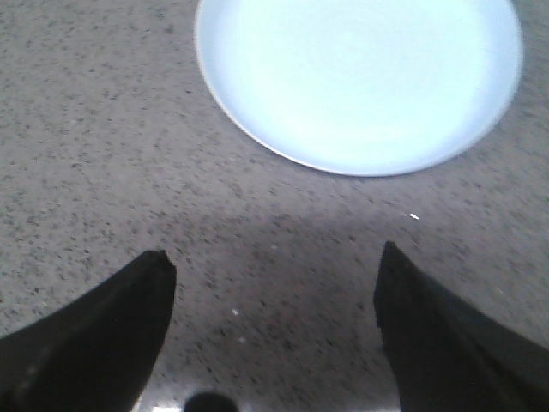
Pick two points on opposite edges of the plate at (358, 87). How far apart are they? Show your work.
Real span ≈ 17.2 cm
Edges: (208, 87), (515, 87)
Apparent span = 515 − 208 = 307 px
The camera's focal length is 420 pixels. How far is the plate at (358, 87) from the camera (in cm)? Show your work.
Depth = focal length × real span ÷ apparent span = 420 × 17.2 ÷ 307 = 23.5 cm
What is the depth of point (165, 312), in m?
0.108
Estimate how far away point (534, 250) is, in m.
0.217
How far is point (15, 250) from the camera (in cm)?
23.3
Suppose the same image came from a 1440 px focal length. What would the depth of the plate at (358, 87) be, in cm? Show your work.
Depth = focal length × real span ÷ apparent span = 1440 × 17.2 ÷ 307 = 80.7 cm
